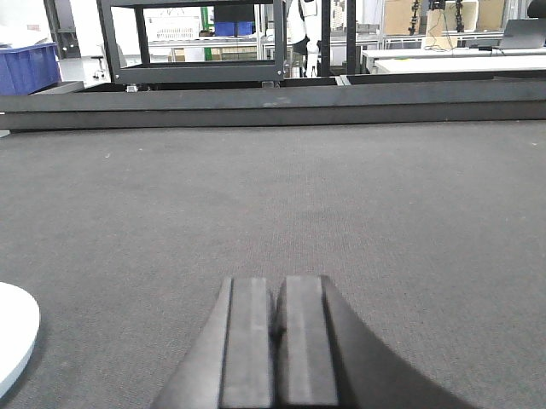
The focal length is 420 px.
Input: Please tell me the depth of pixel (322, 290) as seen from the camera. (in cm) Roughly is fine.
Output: Measured from the camera, pixel (322, 290) is 10 cm away.
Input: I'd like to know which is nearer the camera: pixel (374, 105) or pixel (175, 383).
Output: Between pixel (374, 105) and pixel (175, 383), the one that comes first in depth is pixel (175, 383).
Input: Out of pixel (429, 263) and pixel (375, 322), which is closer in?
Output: Between pixel (375, 322) and pixel (429, 263), the nearer to the camera turns out to be pixel (375, 322).
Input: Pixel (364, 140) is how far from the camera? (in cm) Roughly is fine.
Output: From the lens, pixel (364, 140) is about 83 cm away.
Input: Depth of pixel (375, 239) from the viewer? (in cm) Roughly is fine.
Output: From the lens, pixel (375, 239) is about 47 cm away.
